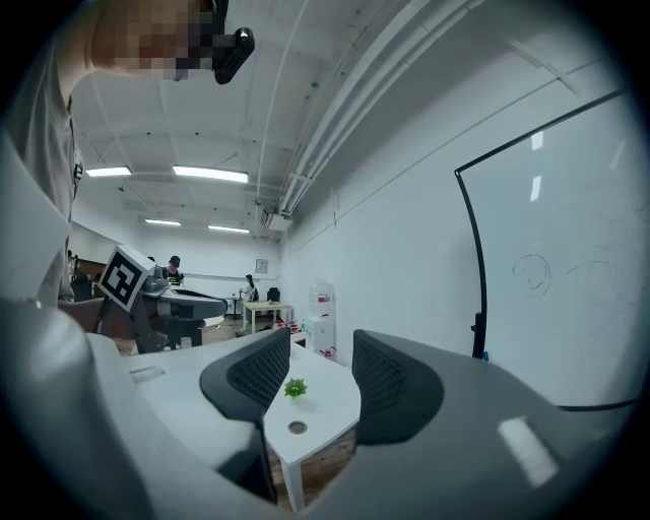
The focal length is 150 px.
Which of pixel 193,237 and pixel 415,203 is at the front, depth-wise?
Pixel 415,203.

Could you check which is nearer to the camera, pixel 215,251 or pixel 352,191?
Pixel 352,191.

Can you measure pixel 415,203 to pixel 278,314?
5.69 m.

